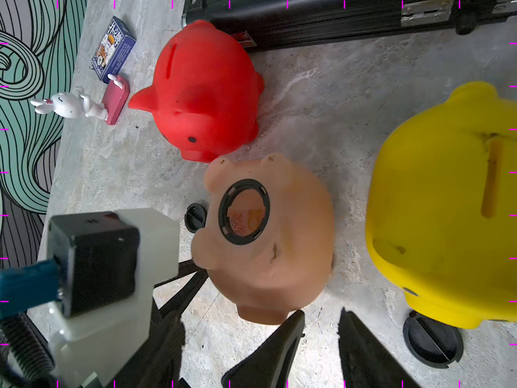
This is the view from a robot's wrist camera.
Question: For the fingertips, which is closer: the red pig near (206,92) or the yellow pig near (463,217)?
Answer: The yellow pig is nearest.

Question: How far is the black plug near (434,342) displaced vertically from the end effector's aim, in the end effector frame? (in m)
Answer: Move 0.093 meters down.

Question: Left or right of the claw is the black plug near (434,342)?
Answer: Should be right.

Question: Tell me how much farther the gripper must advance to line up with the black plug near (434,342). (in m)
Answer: 0.054 meters ahead.

